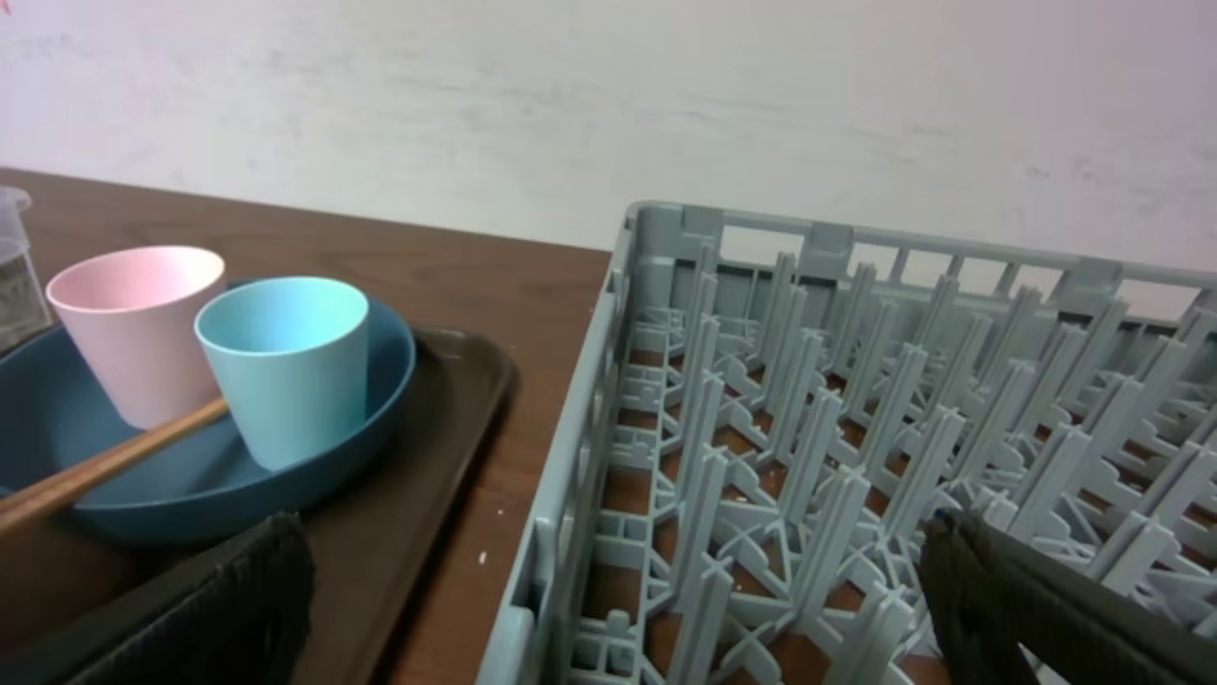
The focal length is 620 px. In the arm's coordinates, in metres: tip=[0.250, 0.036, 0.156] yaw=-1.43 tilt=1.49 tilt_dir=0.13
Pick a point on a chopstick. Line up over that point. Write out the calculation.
Chopstick: pixel (52, 493)
Spot straight below the gripper: below the image
Offset right in the image ≈ -0.201 m
Offset up in the image ≈ 0.105 m
Image right, in the arm's axes = (cos(yaw), sin(yaw)) = (cos(-1.43), sin(-1.43)) = (0.140, -0.990)
Image up, in the arm's axes = (-sin(yaw), cos(yaw)) = (0.990, 0.140)
Move = offset right × image right + offset up × image up = -0.201 × (0.140, -0.990) + 0.105 × (0.990, 0.140) = (0.076, 0.214) m
Target = tip + move = (0.250, 0.036) + (0.076, 0.214) = (0.326, 0.250) m
Length of the move = √(0.076² + 0.214²) = 0.227 m
Lined up to begin with (within 0.02 m)? 0.227 ≥ 0.02, so no
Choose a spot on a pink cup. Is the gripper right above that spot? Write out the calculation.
Pink cup: pixel (137, 278)
Spot straight below the gripper: below the image
Offset right in the image ≈ -0.252 m
Offset up in the image ≈ 0.243 m
Image right, in the arm's axes = (cos(yaw), sin(yaw)) = (cos(-1.43), sin(-1.43)) = (0.140, -0.990)
Image up, in the arm's axes = (-sin(yaw), cos(yaw)) = (0.990, 0.140)
Move = offset right × image right + offset up × image up = -0.252 × (0.140, -0.990) + 0.243 × (0.990, 0.140) = (0.205, 0.284) m
Target = tip + move = (0.250, 0.036) + (0.205, 0.284) = (0.455, 0.320) m
Length of the move = √(0.205² + 0.284²) = 0.350 m
Lined up (within 0.02 m)? 0.350 ≥ 0.02, so no
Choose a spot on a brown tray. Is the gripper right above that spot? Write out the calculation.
Brown tray: pixel (373, 529)
Spot straight below the gripper: below the image
Offset right in the image ≈ -0.103 m
Offset up in the image ≈ 0.151 m
Image right, in the arm's axes = (cos(yaw), sin(yaw)) = (cos(-1.43), sin(-1.43)) = (0.140, -0.990)
Image up, in the arm's axes = (-sin(yaw), cos(yaw)) = (0.990, 0.140)
Move = offset right × image right + offset up × image up = -0.103 × (0.140, -0.990) + 0.151 × (0.990, 0.140) = (0.135, 0.123) m
Target = tip + move = (0.250, 0.036) + (0.135, 0.123) = (0.385, 0.159) m
Length of the move = √(0.135² + 0.123²) = 0.183 m
Lined up (within 0.02 m)? 0.183 ≥ 0.02, so no
